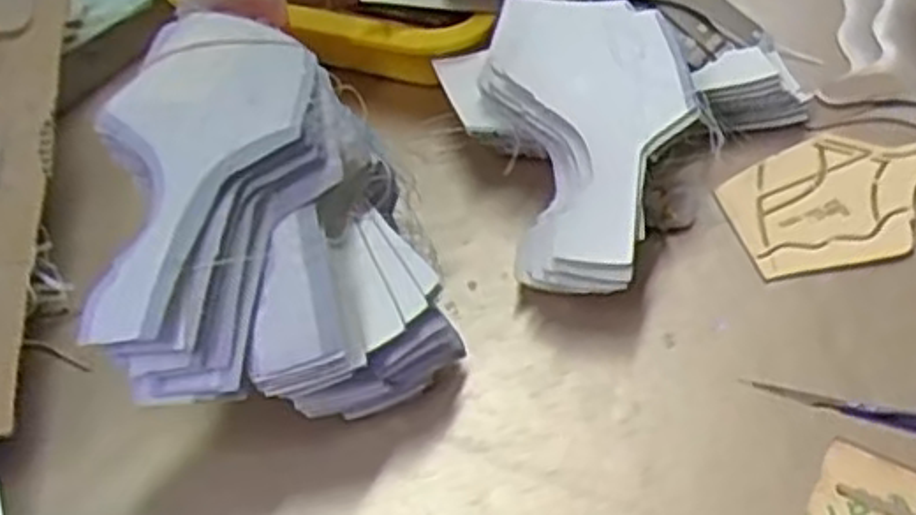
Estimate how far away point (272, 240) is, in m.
0.36
